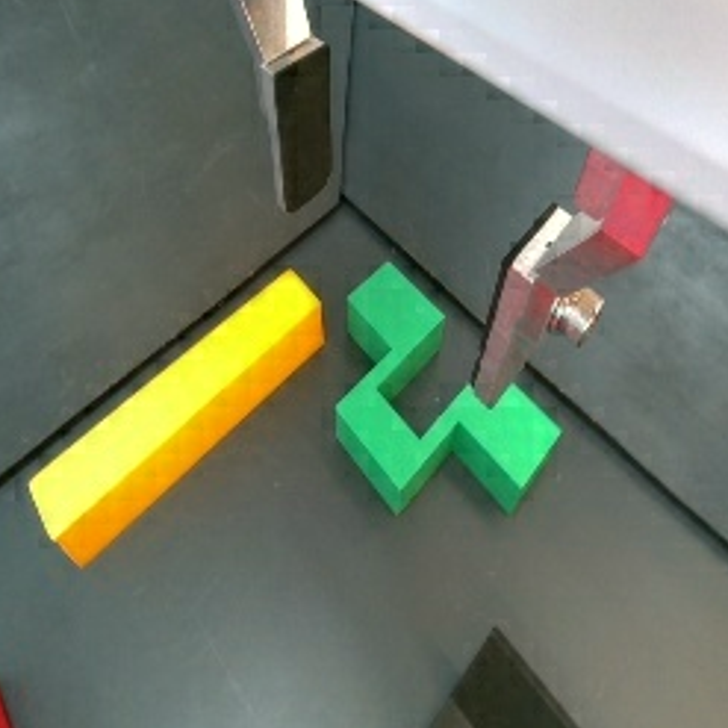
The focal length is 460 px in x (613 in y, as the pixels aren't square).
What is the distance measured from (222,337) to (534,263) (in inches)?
10.03

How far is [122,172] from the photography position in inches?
13.14

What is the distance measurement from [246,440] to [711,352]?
29.4cm

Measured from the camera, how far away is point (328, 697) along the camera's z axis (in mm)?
254

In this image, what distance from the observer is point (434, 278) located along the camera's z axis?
0.40m

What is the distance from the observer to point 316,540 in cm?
29.4

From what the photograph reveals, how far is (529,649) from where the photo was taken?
26.7cm

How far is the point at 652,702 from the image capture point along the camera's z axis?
255 millimetres

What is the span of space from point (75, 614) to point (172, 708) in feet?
0.25

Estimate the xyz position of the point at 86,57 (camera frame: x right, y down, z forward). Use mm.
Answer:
(-191, -159, 313)

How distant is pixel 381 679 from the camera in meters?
0.26

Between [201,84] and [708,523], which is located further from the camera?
[201,84]

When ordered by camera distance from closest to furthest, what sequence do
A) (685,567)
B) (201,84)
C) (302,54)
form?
(302,54) < (685,567) < (201,84)

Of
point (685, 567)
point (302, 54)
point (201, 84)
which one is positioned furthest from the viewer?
point (201, 84)

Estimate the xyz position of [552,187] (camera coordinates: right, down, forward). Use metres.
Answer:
(0.121, -0.085, 0.296)

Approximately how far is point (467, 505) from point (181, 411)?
7.56 inches

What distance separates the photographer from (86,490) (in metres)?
0.27

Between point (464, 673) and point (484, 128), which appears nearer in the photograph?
point (464, 673)

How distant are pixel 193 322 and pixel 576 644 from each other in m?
0.32

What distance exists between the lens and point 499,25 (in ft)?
0.21

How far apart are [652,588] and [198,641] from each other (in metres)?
0.28

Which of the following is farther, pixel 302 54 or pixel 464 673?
pixel 464 673

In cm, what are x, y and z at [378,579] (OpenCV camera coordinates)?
(0.9, 9.9, 28.4)
